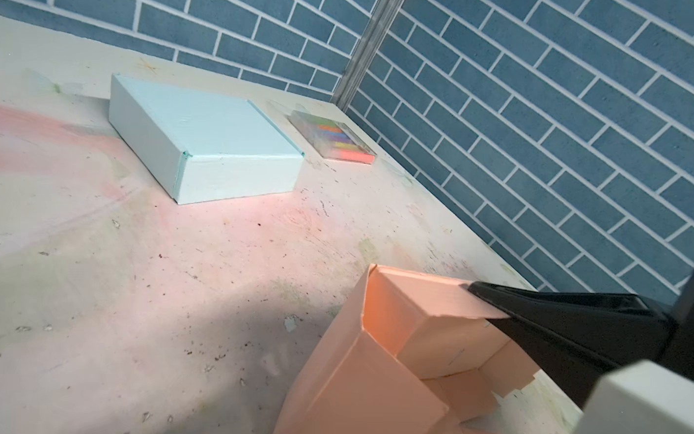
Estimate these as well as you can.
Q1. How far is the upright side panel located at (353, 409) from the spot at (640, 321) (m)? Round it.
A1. 0.12

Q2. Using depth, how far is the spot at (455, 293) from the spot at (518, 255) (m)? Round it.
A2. 0.63

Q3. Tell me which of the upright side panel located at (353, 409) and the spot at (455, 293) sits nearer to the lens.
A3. upright side panel located at (353, 409)

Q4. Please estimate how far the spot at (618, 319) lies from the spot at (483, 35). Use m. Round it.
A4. 0.71

